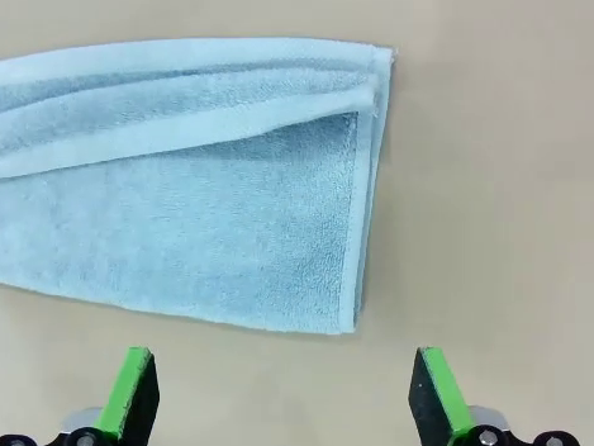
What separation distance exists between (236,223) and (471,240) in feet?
0.44

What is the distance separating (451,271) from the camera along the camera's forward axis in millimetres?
247

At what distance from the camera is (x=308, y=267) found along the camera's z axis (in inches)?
10.25

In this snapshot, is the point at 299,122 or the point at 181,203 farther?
the point at 181,203

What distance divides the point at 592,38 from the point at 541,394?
0.22m

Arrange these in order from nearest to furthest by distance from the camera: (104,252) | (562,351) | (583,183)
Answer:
(583,183), (562,351), (104,252)

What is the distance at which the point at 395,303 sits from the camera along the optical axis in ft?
0.84

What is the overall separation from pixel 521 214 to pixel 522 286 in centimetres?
4.2

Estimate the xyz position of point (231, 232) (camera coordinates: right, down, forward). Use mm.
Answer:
(-38, 6, 266)

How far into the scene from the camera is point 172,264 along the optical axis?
0.28 m

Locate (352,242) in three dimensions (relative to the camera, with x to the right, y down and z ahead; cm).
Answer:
(3.1, 1.1, 25.3)

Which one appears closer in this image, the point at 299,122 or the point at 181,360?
the point at 299,122

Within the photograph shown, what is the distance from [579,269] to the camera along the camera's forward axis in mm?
231

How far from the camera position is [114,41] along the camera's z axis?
0.26m

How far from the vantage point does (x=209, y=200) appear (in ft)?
0.87

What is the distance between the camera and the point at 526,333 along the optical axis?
245 mm

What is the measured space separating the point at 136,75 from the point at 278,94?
91mm

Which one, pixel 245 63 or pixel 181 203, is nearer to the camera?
pixel 245 63

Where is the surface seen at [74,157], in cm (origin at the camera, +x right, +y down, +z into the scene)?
(-14.6, -4.4, 27.5)

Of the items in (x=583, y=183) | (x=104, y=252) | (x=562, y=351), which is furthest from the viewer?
(x=104, y=252)

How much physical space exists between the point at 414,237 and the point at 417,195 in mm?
23

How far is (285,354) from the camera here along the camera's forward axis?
0.910 feet

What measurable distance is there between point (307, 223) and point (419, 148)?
0.07m
